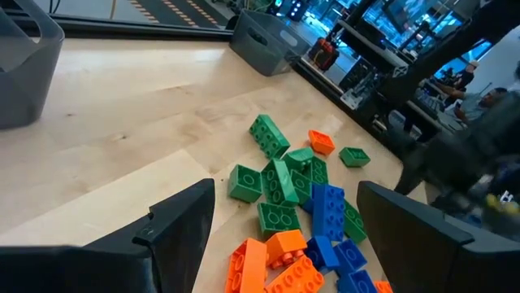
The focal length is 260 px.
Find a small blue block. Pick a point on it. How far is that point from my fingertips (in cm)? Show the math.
Where the fingertips would meet: pixel (286, 195), depth ≈ 11.0 cm
Small blue block: pixel (353, 260), depth ≈ 29.5 cm
Ahead = object depth - fingertip depth = 29.5 - 11.0 = 18.5 cm
Right of the fingertips ≈ 9.2 cm
Down from the fingertips ≈ 10.7 cm
Distance = √(ahead² + right² + down²) = √(18.5² + 9.2² + 10.7²) = 23.3 cm
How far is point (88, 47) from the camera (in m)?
0.338
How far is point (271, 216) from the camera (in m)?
0.279
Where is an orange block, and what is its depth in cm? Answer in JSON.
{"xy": [248, 271], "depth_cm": 20.4}
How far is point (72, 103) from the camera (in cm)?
26.5
